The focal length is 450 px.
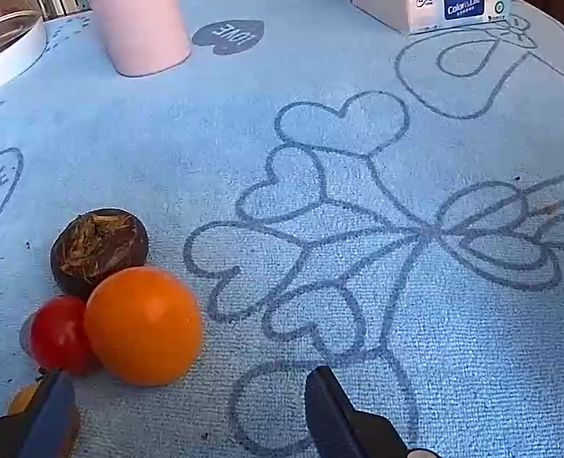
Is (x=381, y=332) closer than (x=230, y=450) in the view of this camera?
No

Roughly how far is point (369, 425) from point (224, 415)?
6.1 cm

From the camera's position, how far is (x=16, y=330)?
15.6cm

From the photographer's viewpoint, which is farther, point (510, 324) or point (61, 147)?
point (61, 147)

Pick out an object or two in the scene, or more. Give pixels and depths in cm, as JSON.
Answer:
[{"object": "tomato", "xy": [61, 335], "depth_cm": 13.1}]

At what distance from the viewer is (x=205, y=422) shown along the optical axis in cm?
13.0

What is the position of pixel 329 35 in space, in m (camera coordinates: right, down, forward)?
(0.043, -0.149, 0.322)

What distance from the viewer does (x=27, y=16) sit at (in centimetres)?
35.0

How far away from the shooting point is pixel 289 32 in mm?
334

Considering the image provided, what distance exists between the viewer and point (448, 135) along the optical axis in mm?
225

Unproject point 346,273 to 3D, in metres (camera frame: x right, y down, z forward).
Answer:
(0.025, 0.017, 0.168)

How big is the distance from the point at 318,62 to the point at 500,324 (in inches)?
8.26

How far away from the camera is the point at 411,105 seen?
244 mm

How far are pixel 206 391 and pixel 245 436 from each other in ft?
0.070

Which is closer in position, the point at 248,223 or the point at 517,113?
the point at 248,223

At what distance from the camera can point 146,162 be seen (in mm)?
227

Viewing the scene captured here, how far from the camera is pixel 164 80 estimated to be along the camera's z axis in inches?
11.55

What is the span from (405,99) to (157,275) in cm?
18.6
